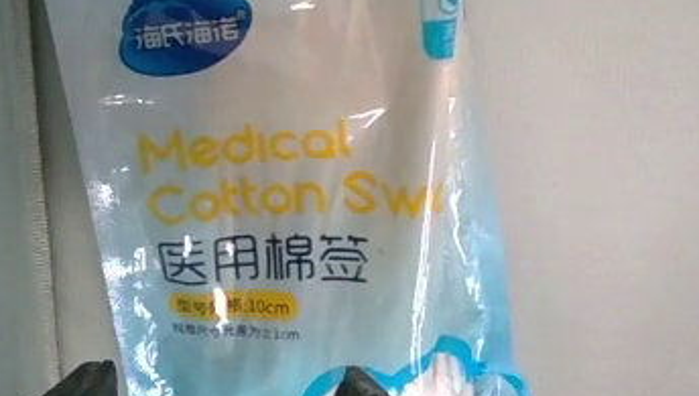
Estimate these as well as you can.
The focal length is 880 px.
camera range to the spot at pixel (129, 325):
18.2cm
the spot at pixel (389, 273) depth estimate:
17.3cm
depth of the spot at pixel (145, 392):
18.9cm
